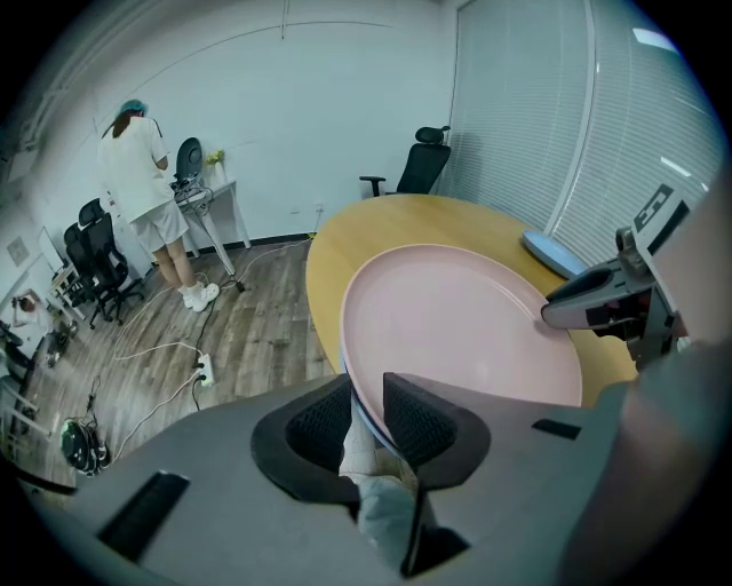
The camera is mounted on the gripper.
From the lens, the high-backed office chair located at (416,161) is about 1289 mm away.
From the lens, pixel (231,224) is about 1569 mm away.
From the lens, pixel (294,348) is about 982 mm away.
